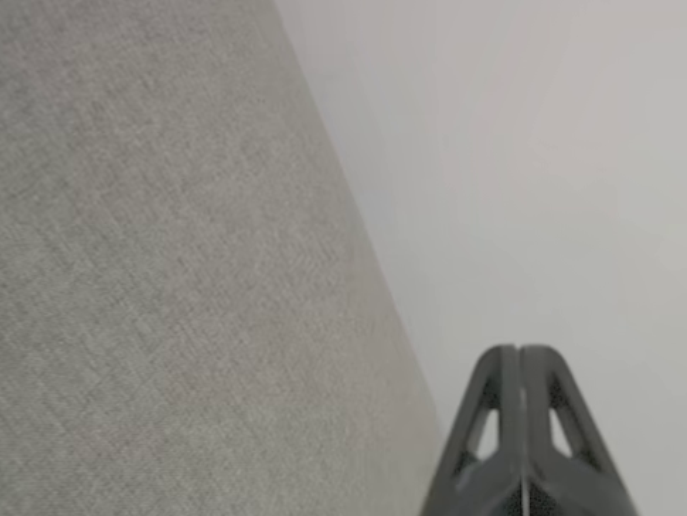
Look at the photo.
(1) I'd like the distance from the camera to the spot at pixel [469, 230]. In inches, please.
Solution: About 25.1in.
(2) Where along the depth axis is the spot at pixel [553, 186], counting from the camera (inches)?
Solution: I'd estimate 23.3in.
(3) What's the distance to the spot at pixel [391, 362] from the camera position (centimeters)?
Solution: Estimated at 44.0cm.
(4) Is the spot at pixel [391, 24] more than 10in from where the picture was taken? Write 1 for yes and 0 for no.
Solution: 1
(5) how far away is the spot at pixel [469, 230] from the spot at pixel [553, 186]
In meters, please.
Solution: Estimated: 0.089m.
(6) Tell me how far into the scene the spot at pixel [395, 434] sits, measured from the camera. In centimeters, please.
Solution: Its depth is about 41.1cm.
